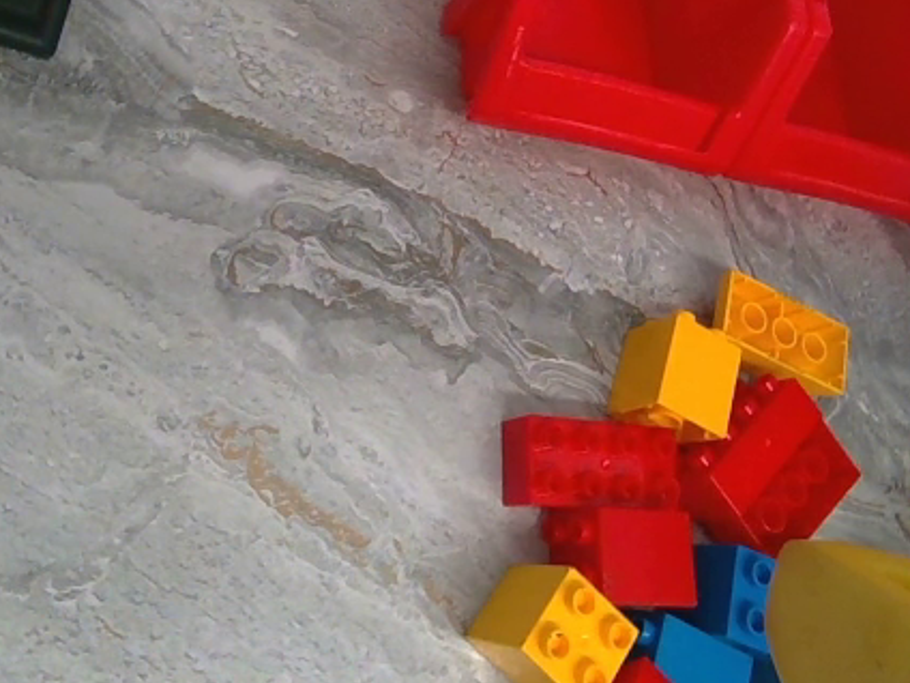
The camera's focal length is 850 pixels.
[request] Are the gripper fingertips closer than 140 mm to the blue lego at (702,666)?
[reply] no
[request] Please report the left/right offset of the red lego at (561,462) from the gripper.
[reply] right: 79 mm
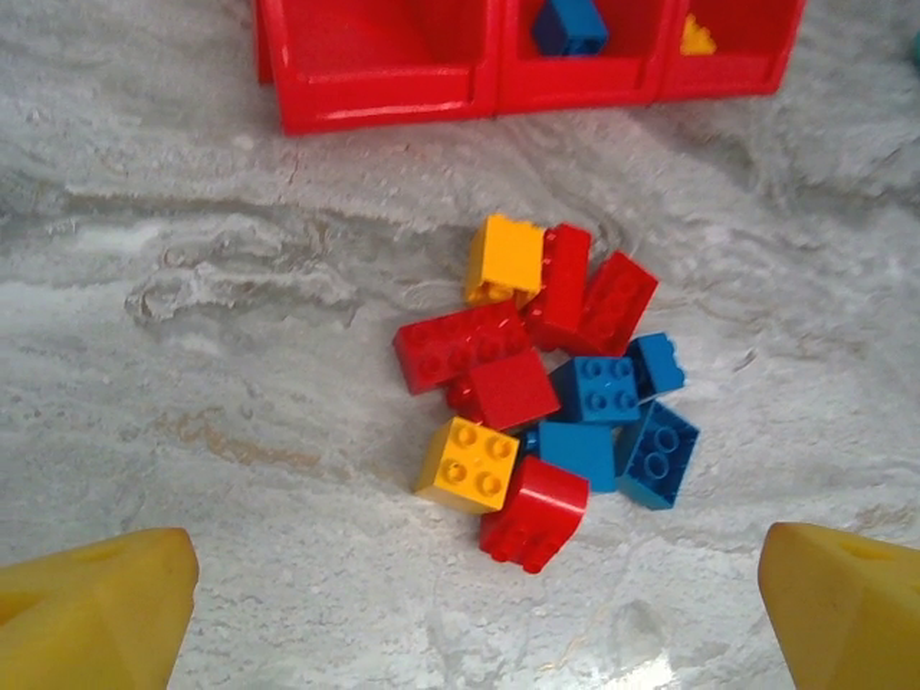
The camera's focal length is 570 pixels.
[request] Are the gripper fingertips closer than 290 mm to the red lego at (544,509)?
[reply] yes
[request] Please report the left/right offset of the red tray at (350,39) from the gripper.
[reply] left: 76 mm
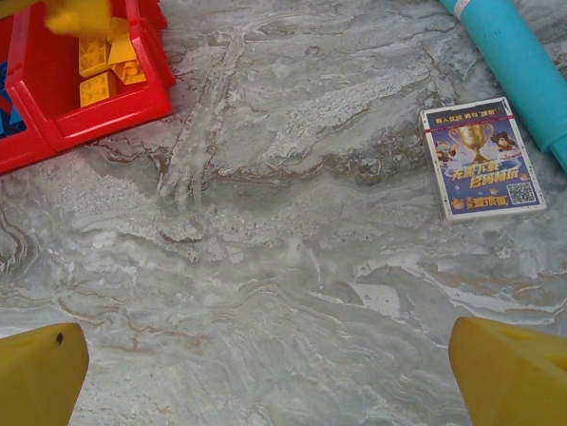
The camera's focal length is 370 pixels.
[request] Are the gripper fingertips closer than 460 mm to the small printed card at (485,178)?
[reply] yes
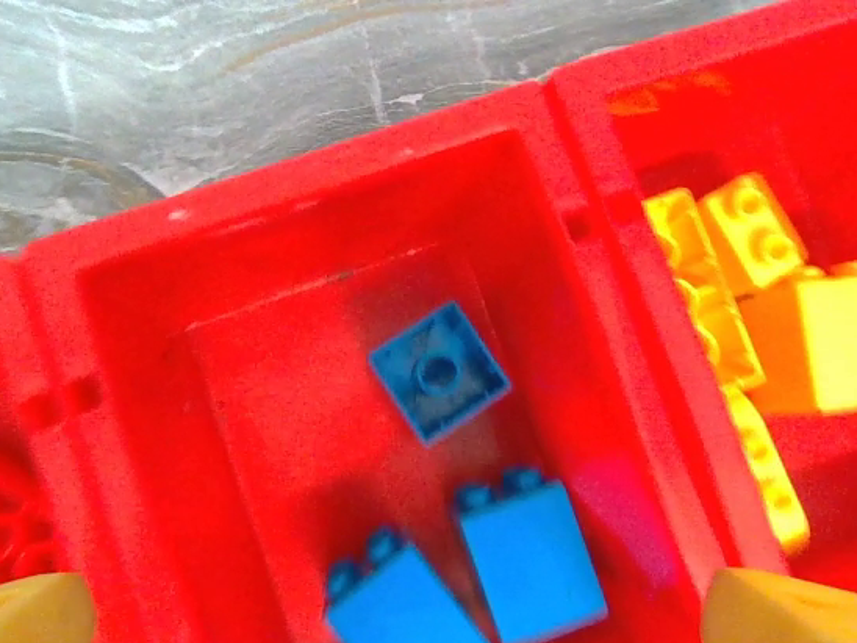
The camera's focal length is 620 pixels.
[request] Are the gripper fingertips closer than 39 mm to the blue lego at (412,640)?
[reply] no
